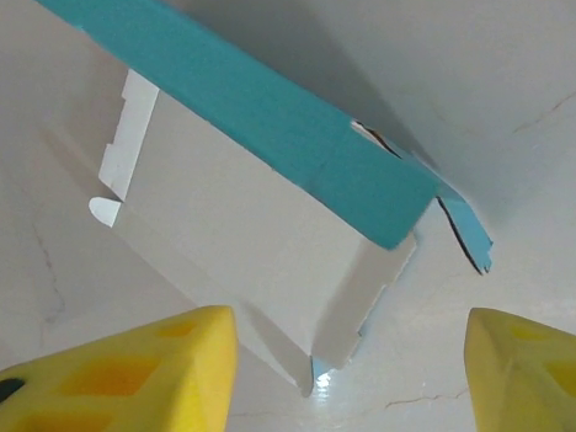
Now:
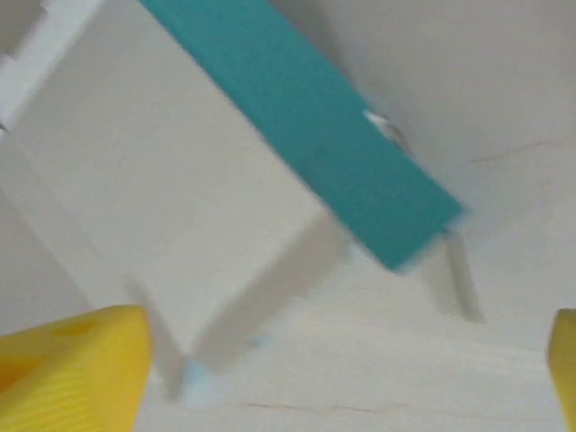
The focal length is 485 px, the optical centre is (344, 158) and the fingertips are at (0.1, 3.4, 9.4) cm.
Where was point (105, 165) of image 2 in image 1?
[200, 210]
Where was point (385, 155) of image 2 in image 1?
[372, 157]
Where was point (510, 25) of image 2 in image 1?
out of view
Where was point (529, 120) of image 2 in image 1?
[557, 75]
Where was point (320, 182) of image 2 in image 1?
[324, 194]
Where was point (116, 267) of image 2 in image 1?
[235, 294]
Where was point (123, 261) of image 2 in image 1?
[239, 288]
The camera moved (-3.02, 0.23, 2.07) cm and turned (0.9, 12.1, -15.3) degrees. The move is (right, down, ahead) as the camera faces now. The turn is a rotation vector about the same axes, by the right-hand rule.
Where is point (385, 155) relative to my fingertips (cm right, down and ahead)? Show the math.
In image 1: (372, 157)
Lens distortion: small
Without the rotation = (372, 157) rotated by (-0.9, -12.1, 15.3) degrees = (268, 158)
Disparity in x = 268 - 385 = -117 px
Pixels from centre = 268 - 344 = -76 px
Depth = (focal length * move right - pixels from centre * move ahead) / disparity = (485 * (-3.02) - (-76) * 2.07) / (-117) = (-1464.7 - (-157.32)) / (-117) = -1307.38 / (-117) = 11.2 cm
Right of the camera = (x - centre x) * depth / focal length = (385 - 344) * 11.2 / 485 = 0.9 cm
Down from the camera = (y - centre y) * depth / focal length = (155 - 158) * 11.2 / 485 = -0.1 cm
Offset = (right, down, depth) - fingertips = (0.9, -0.1, 11.2) - (0.1, 3.4, 9.4) = (0.8, -3.5, 1.8) cm
Between the fingers? no
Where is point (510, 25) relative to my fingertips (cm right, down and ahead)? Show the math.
In image 1: out of view, so can't triangulate
Depth by eye ≈ 23.1 cm
Right of the camera = (x - centre x) * depth / focal length = (510 - 344) * 23.1 / 485 = 7.9 cm
Down from the camera = (y - centre y) * depth / focal length = (25 - 158) * 23.1 / 485 = -6.3 cm
Offset = (right, down, depth) - fingertips = (7.9, -6.3, 23.1) - (0.1, 3.4, 9.4) = (7.8, -9.7, 13.7) cm
Between the fingers? no
